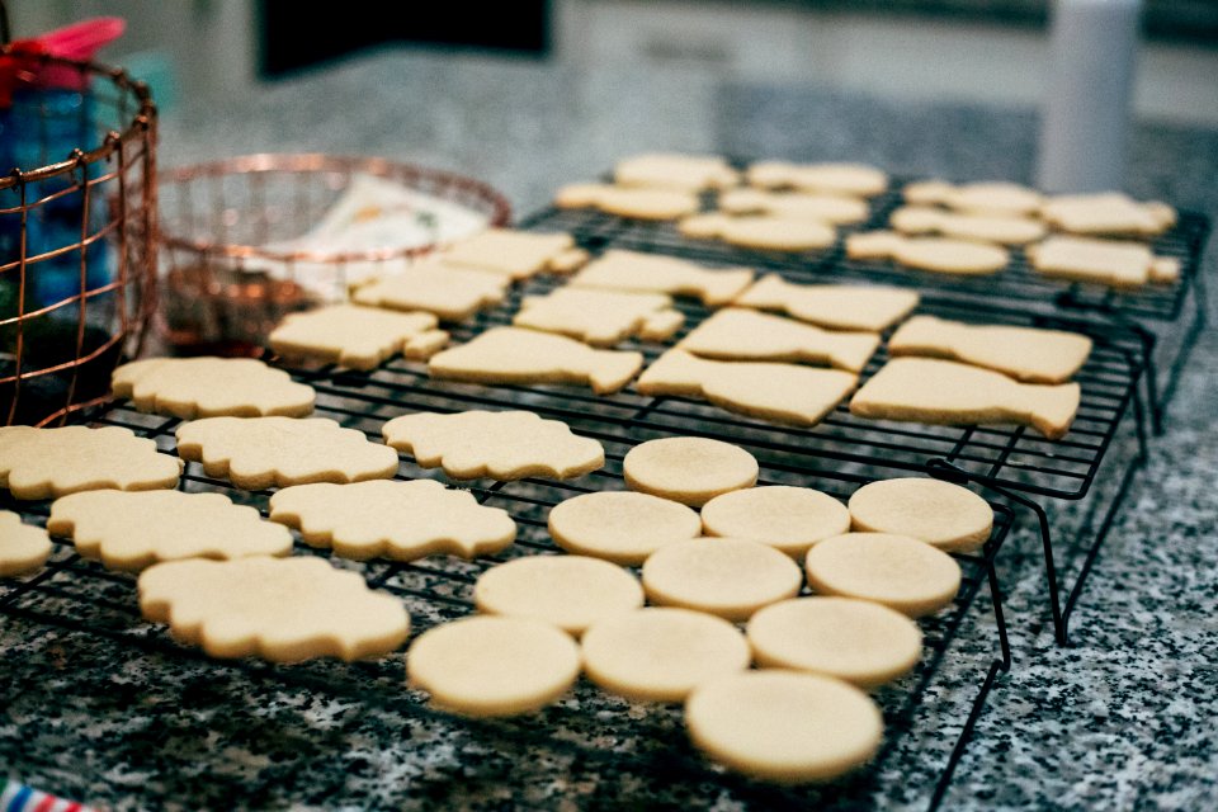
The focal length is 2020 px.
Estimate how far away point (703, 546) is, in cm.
77.2
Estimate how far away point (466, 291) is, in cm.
106.0
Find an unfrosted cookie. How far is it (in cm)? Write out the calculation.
Location: (273, 609)
Edge pixels: (141, 594), (407, 624)
Apparent span = √((407 - 141)² + (624 - 594)²) = 268 px
Physical span ≈ 9.5 cm
Distance = focal length · physical span / apparent span = 2020 · 9.5 / 268 = 71.6 cm
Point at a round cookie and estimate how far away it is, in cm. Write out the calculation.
Location: (784, 726)
Edge pixels: (685, 716), (881, 733)
Apparent span = √((881 - 685)² + (733 - 716)²) = 197 px
Physical span ≈ 6.4 cm
Distance = focal length · physical span / apparent span = 2020 · 6.4 / 197 = 65.6 cm
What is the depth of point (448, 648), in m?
0.70
